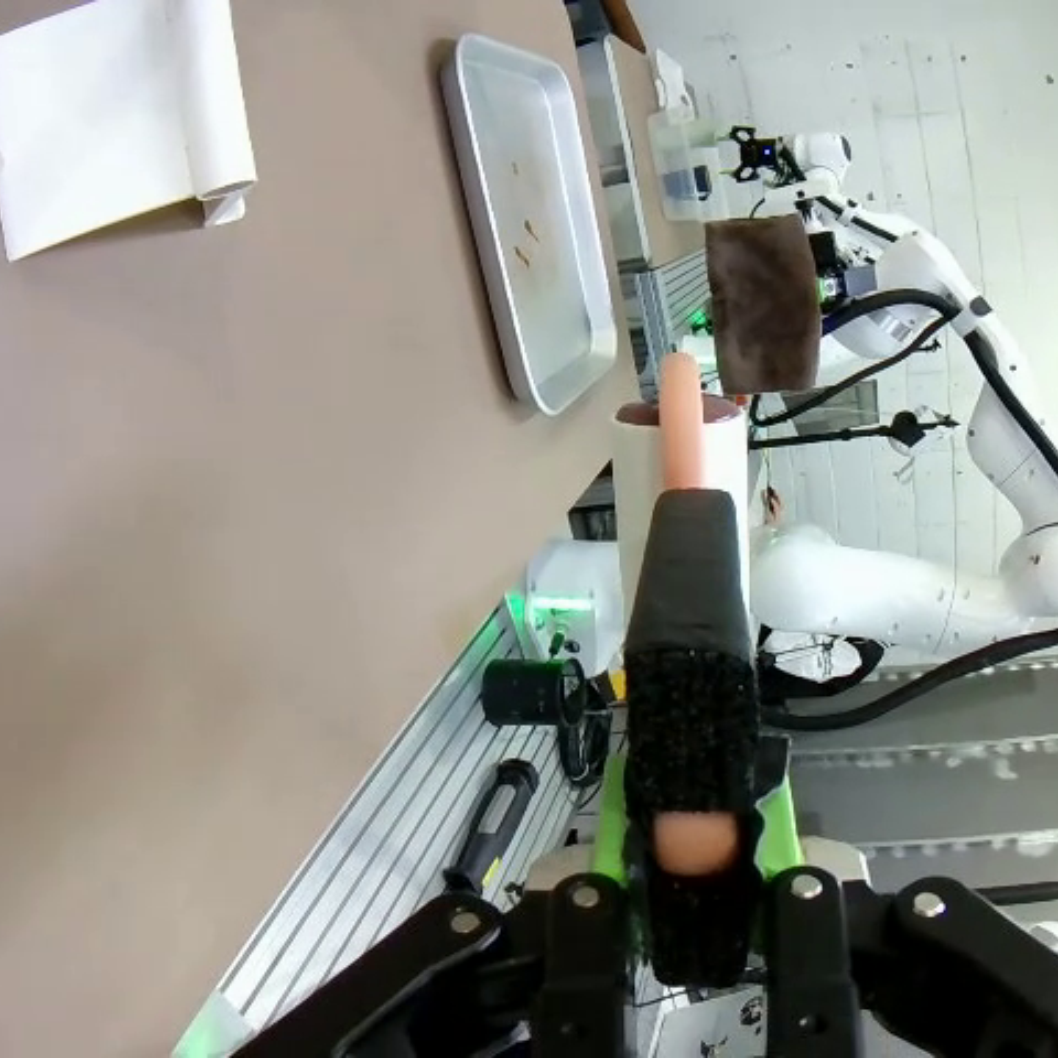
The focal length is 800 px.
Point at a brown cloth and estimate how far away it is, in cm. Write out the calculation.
Pixel: (761, 298)
Edge pixels: (757, 219), (771, 390)
Size in the image = √((771 − 757)² + (390 − 219)²) = 172 px
Actual size ≈ 16.3 cm
Distance = focal length × actual size / size in the image = 800 × 16.3 / 172 = 75.8 cm
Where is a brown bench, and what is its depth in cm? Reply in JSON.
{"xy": [192, 574], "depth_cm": 34.3}
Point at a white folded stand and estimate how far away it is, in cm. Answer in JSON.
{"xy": [113, 113], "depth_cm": 23.7}
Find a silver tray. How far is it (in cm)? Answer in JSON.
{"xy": [554, 309], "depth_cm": 80.2}
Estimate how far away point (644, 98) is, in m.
1.921
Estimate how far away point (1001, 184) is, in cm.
301.0
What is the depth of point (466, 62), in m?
0.611
